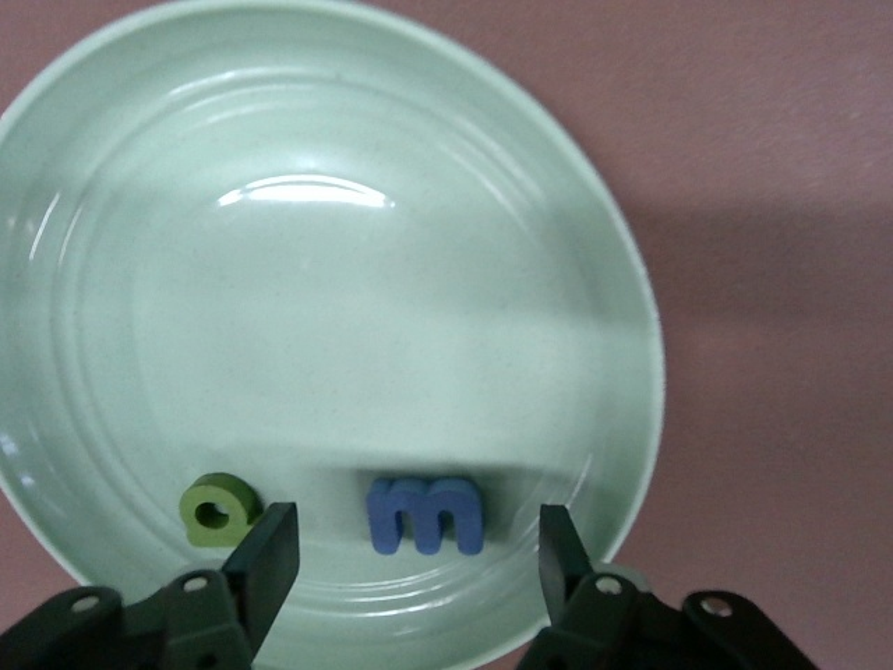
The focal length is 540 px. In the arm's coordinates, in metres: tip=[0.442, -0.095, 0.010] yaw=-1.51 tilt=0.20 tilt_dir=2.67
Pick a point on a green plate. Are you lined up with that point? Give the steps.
Green plate: at (350, 321)
Where the gripper would land: (420, 530)
Gap right in the image: about -0.020 m
Gap up in the image: about 0.066 m
Image right, in the arm's axes = (cos(yaw), sin(yaw)) = (cos(-1.51), sin(-1.51)) = (0.061, -0.998)
Image up, in the arm's axes = (-sin(yaw), cos(yaw)) = (0.998, 0.061)
Move = gap right * image right + gap up * image up = -0.020 * (0.061, -0.998) + 0.066 * (0.998, 0.061) = (0.065, 0.024) m
Target = tip + move = (0.442, -0.095) + (0.065, 0.024) = (0.507, -0.071) m
Length of the move = sqrt(0.065^2 + 0.024^2) = 0.069 m
Lined up (within 0.02 m)? 0.069 >= 0.02, so no
